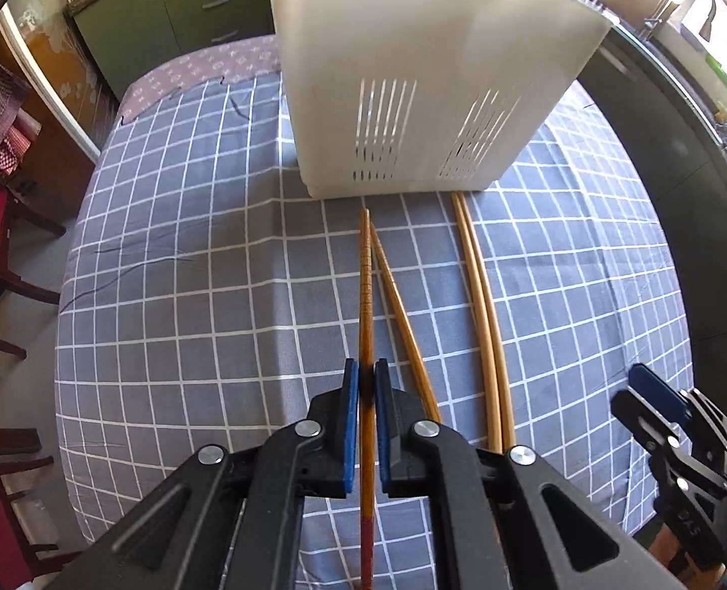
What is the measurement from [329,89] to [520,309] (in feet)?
0.538

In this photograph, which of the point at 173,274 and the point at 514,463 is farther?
the point at 173,274

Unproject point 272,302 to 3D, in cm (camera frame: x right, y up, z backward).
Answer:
(-5.1, -0.4, -16.9)

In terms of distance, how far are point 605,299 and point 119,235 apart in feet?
1.225

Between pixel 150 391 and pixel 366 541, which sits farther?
pixel 150 391

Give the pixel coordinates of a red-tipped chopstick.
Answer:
(365, 286)

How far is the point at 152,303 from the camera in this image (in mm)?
163

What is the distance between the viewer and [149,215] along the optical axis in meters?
0.179

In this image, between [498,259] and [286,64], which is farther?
[498,259]

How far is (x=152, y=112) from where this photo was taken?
0.210 metres

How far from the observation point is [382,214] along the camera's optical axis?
189 millimetres

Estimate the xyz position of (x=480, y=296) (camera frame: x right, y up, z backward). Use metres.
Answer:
(0.069, -0.001, -0.174)

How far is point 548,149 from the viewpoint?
0.222 meters

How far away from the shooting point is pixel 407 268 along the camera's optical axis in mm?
180

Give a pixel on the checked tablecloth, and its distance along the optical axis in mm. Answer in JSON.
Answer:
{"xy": [176, 286], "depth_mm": 168}

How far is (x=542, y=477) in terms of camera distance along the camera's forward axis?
5.5 centimetres

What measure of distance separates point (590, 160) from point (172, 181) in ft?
1.237

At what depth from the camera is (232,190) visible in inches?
7.38

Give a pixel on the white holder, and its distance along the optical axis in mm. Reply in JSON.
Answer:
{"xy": [417, 81], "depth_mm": 103}

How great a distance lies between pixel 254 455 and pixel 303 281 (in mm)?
113
